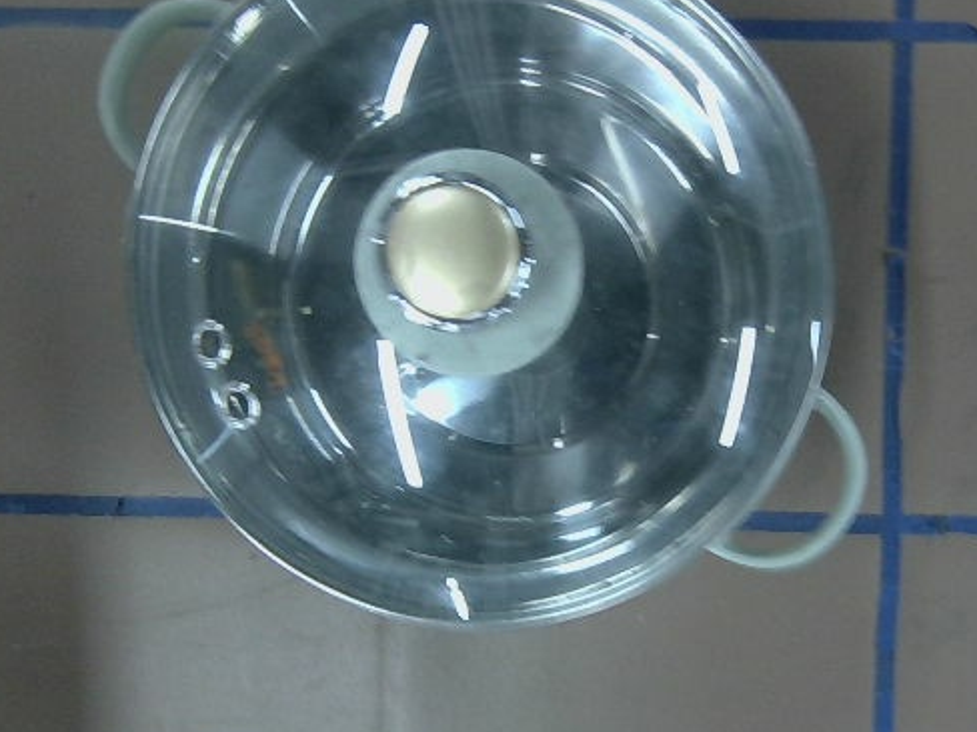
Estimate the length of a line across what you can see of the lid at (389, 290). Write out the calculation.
True span ~ 24.3 cm
Edge pixels: (135, 290), (829, 290)
Apparent span = 829 - 135 = 694 px
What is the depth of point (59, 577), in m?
0.457
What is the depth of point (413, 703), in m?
0.459
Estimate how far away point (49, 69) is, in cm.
44.7
